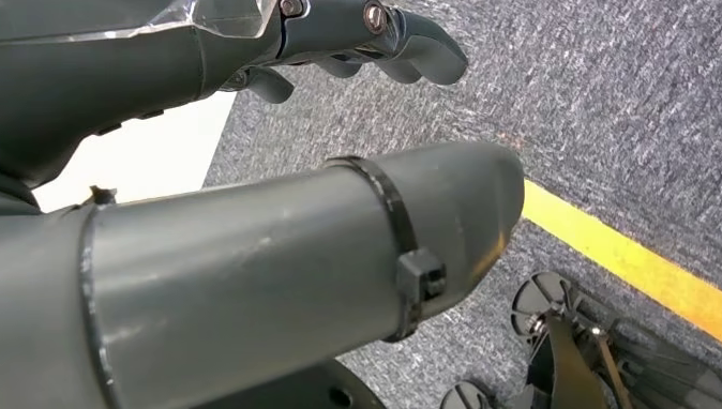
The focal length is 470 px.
From where this photo was taken, how far away is point (x=697, y=402)?
=> ~0.480 meters
ok so point (x=539, y=288) and point (x=254, y=127), which one is further away from the camera in this shot
=> point (x=254, y=127)
For point (x=711, y=400) and point (x=583, y=311), whose distance to the camera is larger?
=> point (x=583, y=311)
Estimate the distance that separates point (x=254, y=127) and point (x=617, y=142).
=> ~0.755 meters
What's the straight distance from point (x=539, y=288) over to point (x=711, y=400)?
=> ~0.194 meters
